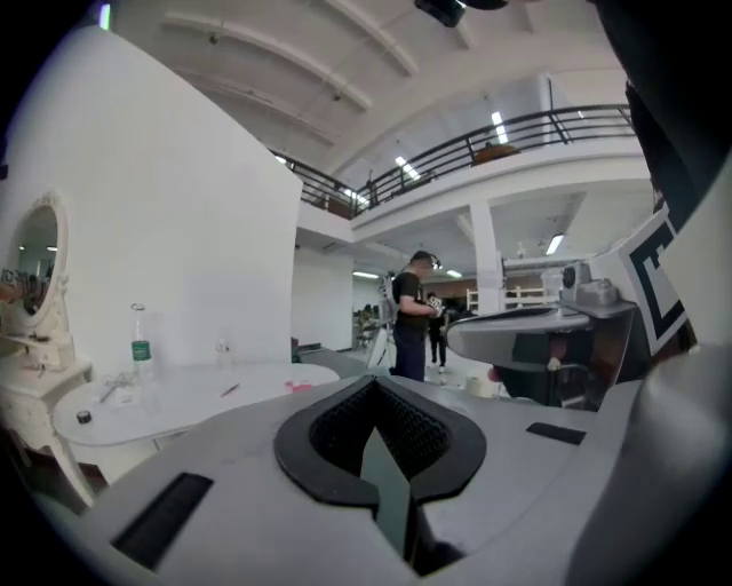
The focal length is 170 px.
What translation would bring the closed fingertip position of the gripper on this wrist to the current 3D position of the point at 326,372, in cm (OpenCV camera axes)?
(-22.9, 35.1, 69.8)

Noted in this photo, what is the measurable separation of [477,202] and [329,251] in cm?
341.3

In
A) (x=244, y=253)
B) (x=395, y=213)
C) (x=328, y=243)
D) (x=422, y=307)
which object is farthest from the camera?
(x=328, y=243)

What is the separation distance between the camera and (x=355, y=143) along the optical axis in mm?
3728

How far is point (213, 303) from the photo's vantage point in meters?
0.73

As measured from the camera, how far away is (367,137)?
3414mm

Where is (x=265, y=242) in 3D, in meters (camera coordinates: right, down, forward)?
(-0.646, -0.311, 0.950)

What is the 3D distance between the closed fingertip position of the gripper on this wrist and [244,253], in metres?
1.08

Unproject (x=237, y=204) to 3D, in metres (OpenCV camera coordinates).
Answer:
(-0.782, -0.518, 0.801)

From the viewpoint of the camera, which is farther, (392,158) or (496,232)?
(392,158)

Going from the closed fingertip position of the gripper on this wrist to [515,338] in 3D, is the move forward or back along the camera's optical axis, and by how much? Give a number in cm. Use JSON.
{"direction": "back", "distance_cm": 2.6}

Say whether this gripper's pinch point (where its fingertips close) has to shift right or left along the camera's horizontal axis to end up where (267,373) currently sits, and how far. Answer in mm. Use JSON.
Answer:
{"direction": "left", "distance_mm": 523}

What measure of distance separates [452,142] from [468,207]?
4.332 ft

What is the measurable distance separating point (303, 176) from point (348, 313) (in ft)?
11.52

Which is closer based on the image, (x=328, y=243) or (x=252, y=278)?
(x=252, y=278)

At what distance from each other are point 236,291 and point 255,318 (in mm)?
194

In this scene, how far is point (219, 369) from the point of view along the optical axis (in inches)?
26.30

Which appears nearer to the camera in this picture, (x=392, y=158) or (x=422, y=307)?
(x=422, y=307)

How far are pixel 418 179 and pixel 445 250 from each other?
2.04 m

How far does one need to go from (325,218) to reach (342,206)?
764 millimetres

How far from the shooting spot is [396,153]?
4.53 m

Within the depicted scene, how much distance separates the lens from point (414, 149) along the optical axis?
4.29 m

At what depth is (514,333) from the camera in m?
0.08

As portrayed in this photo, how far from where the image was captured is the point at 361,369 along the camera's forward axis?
9.607 ft

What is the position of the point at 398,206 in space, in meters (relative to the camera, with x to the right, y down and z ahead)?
(0.443, -1.353, 2.538)

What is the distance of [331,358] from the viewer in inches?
136.33

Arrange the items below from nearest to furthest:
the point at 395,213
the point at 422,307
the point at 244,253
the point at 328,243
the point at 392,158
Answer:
the point at 244,253
the point at 422,307
the point at 395,213
the point at 328,243
the point at 392,158
